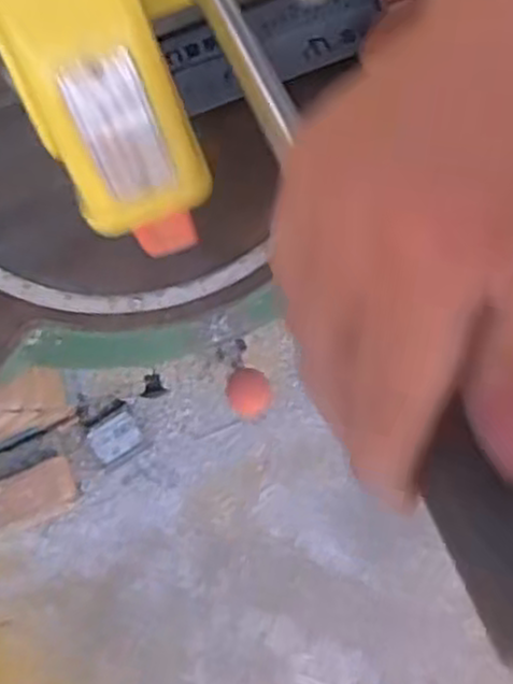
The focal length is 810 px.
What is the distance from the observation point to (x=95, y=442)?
1345 mm

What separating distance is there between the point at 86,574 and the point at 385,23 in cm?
106.2

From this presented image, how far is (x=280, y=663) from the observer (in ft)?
4.52

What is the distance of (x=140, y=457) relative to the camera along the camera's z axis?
1.37 metres

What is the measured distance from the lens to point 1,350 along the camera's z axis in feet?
1.92

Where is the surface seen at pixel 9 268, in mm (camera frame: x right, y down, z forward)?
(-179, -55, 585)

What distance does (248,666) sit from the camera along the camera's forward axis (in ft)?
4.47

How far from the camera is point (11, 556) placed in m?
1.35

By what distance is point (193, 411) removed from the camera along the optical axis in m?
1.40

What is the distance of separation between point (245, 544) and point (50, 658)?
0.33m

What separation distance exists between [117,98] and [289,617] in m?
1.24

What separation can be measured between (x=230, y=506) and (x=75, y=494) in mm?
251

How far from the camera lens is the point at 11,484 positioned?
1276mm

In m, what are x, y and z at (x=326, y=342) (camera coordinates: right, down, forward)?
(0.018, -0.002, 0.221)

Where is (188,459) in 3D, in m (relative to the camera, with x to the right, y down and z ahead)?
(-0.112, 0.174, 1.394)

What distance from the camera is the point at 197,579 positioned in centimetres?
135.8

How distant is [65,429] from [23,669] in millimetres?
344
